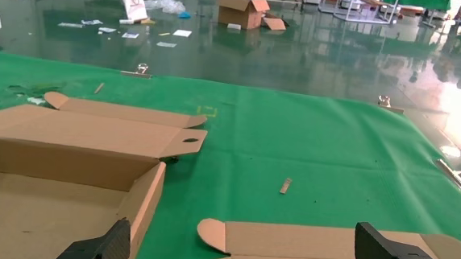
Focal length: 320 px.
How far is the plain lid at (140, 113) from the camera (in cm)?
57.9
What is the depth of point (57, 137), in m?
0.416
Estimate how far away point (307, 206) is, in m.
0.416
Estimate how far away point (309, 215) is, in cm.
40.1
